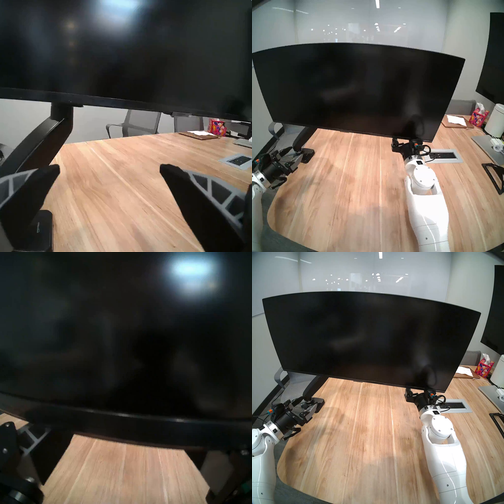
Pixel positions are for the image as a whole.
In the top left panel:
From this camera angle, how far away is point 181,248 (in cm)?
23.0

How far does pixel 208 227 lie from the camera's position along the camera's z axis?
6.5 cm

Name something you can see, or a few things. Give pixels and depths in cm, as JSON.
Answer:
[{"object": "monitor", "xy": [84, 48], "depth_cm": 19.9}]

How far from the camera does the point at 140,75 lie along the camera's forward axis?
24.4 cm

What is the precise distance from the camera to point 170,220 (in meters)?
0.30

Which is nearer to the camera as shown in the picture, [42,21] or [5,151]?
[42,21]

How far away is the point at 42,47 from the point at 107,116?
255.7 centimetres

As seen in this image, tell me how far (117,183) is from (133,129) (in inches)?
55.81

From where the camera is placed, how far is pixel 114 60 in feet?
0.72

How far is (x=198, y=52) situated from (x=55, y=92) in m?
0.26

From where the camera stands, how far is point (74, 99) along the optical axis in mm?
208

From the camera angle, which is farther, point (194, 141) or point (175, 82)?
point (194, 141)

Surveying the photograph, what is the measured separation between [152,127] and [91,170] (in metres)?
1.27

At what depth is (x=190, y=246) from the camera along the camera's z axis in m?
0.23

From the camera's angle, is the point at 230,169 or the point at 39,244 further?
the point at 230,169

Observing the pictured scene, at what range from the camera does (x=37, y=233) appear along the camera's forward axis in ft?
0.66

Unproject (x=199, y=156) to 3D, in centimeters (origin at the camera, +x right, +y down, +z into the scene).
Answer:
(34.6, 13.8, 71.0)

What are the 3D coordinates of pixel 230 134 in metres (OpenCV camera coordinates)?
(0.897, 0.071, 1.272)
